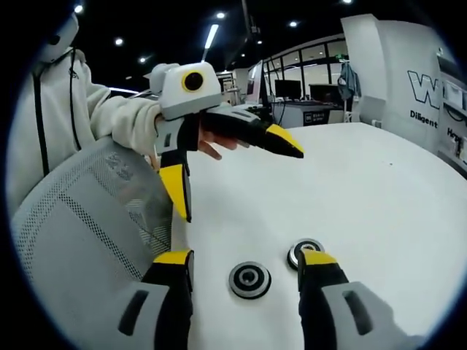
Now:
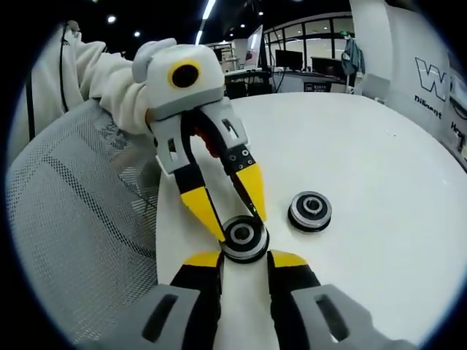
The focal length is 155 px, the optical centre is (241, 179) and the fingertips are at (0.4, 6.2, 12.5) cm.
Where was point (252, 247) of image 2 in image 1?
[256, 287]
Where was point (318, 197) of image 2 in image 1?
[313, 243]
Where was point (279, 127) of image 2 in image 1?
[279, 171]
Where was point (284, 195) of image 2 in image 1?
[284, 242]
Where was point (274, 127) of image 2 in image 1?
[275, 171]
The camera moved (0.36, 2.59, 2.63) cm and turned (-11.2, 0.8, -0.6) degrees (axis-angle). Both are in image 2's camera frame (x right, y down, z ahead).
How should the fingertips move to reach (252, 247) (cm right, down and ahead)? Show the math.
Same point in image 1: (256, 287)
Lens distortion: too large to triangulate
Depth ≈ 11.6 cm
Right of the camera ≈ 0.9 cm
Down from the camera ≈ 5.5 cm
Offset = (right, down, depth) − fingertips = (0.9, 5.5, 11.6) − (0.4, 6.2, 12.5) = (0.5, -0.7, -0.9) cm
Between the fingers? yes
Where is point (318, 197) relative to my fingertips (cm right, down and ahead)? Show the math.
Same point in image 1: (313, 243)
Lens distortion: too large to triangulate
Depth ≈ 14.1 cm
Right of the camera ≈ 7.8 cm
Down from the camera ≈ 1.8 cm
Offset = (right, down, depth) − fingertips = (7.8, 1.8, 14.1) − (0.4, 6.2, 12.5) = (7.4, -4.4, 1.6) cm
Between the fingers? no
